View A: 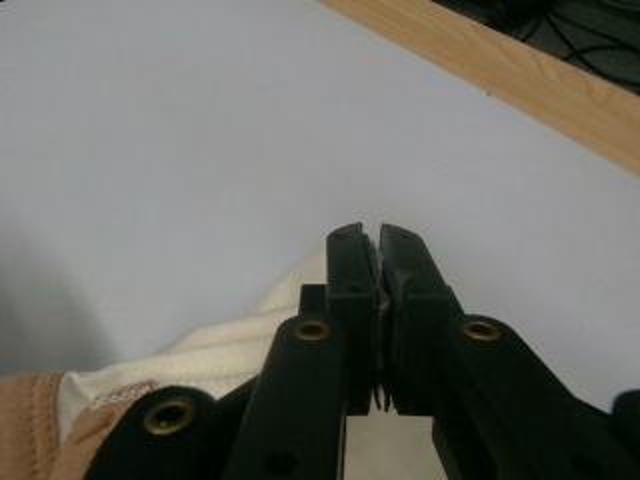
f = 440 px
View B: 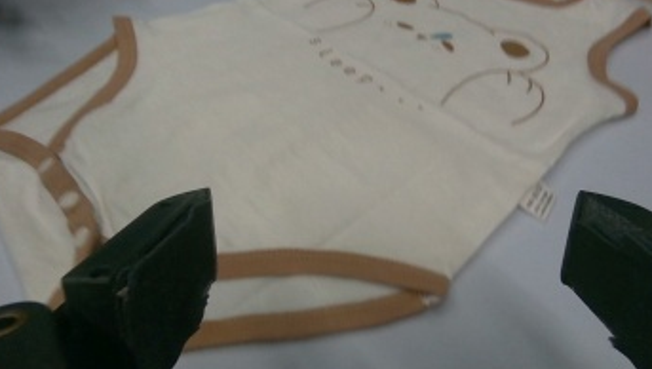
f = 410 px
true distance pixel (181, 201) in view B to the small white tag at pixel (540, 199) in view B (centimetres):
17.2
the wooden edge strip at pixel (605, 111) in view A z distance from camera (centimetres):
29.8
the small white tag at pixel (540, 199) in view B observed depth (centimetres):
19.5
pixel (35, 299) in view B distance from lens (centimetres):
16.6
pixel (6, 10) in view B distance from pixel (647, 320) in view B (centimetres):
44.9
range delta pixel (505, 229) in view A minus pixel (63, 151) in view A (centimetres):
-5.9
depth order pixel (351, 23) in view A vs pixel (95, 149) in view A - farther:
pixel (351, 23) in view A
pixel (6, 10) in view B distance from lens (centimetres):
34.6
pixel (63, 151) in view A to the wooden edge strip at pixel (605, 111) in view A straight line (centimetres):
36.5
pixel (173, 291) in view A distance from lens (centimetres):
21.1
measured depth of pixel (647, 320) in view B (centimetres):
6.7
